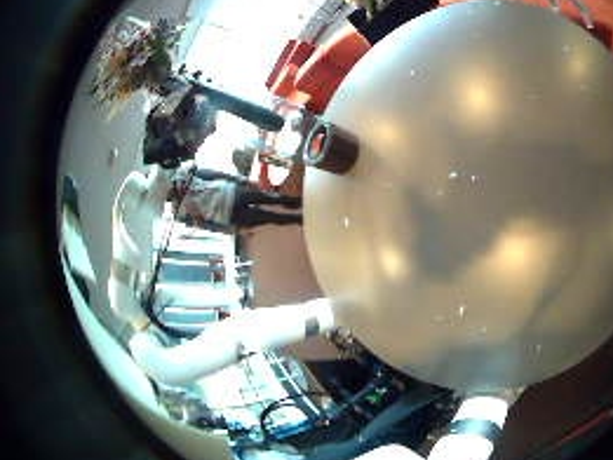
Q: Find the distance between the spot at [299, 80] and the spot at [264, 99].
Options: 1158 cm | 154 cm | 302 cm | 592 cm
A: 154 cm
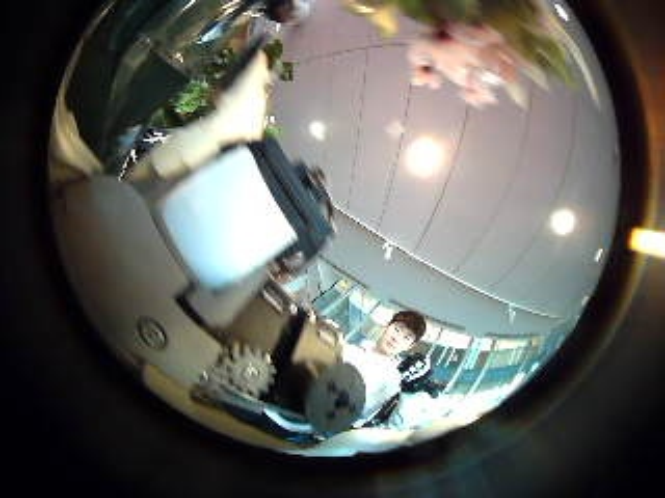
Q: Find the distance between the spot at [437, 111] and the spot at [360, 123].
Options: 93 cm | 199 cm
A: 93 cm
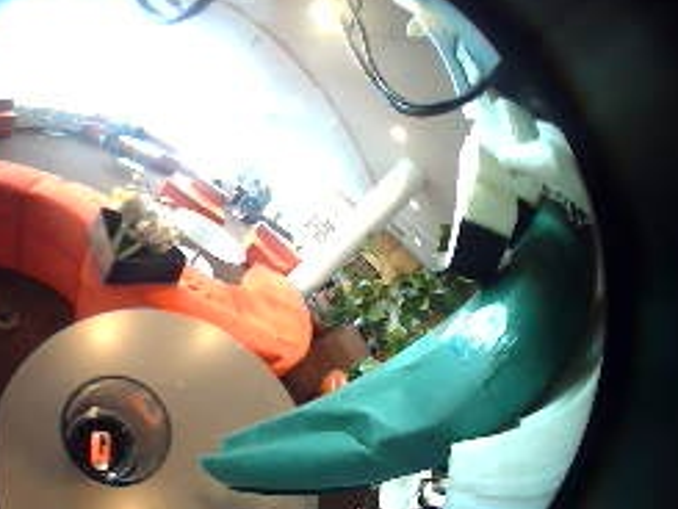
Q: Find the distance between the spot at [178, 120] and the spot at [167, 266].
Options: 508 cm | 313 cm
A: 508 cm
